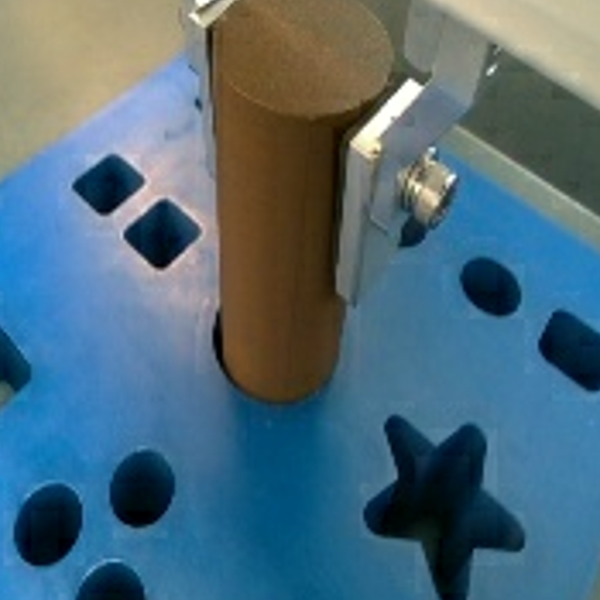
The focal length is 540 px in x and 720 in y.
Seen from the camera, the point at [324, 121] lies at a depth of 10.4 centimeters.
The distance between the lens and the point at [49, 471] is 15.2 centimeters.
The difference in camera distance, the point at [481, 255] minus the point at [337, 228], is 9.2 centimeters.
